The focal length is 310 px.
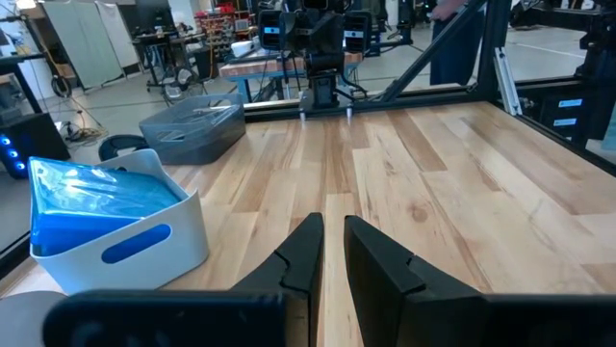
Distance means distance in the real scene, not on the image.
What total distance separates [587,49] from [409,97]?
40.4cm

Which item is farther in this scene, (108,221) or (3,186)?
(3,186)

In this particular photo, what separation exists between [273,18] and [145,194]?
0.370 metres

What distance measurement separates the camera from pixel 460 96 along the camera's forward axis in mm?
726

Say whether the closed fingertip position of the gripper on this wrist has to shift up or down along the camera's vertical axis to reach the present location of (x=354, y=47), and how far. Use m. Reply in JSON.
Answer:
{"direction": "up", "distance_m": 0.239}

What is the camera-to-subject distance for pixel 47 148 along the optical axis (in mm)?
2851

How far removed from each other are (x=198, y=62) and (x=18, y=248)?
4014mm

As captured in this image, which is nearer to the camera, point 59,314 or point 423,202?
point 59,314

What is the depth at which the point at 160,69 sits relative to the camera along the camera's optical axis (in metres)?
4.120

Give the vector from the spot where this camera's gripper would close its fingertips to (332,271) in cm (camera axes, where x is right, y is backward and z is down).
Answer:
(1.2, -19.8, 7.5)

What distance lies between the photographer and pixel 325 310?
0.878ft

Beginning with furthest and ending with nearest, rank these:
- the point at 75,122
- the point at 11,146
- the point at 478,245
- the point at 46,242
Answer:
the point at 75,122 > the point at 11,146 > the point at 478,245 > the point at 46,242

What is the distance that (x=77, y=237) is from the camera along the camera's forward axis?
259 mm

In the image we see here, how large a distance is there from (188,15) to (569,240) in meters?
4.795

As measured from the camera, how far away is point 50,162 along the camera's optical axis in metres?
0.347

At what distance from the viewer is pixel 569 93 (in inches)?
28.01

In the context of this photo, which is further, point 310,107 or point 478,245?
point 310,107

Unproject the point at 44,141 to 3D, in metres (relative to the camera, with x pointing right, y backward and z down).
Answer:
(-2.442, -2.830, -0.321)

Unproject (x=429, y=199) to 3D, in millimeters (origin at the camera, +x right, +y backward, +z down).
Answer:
(153, -398, 29)

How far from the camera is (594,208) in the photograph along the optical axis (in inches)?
13.56

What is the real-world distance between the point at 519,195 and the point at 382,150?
0.220m

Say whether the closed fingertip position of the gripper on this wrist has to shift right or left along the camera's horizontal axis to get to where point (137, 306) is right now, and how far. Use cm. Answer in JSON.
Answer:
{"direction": "left", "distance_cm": 2.9}

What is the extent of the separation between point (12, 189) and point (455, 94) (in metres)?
3.387

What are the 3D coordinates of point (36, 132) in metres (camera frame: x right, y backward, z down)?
(-2.470, -2.773, -0.393)

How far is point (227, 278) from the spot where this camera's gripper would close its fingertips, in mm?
241

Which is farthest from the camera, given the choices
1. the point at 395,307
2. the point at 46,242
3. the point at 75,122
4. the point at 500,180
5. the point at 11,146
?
the point at 75,122

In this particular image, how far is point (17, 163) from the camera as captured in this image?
2669mm
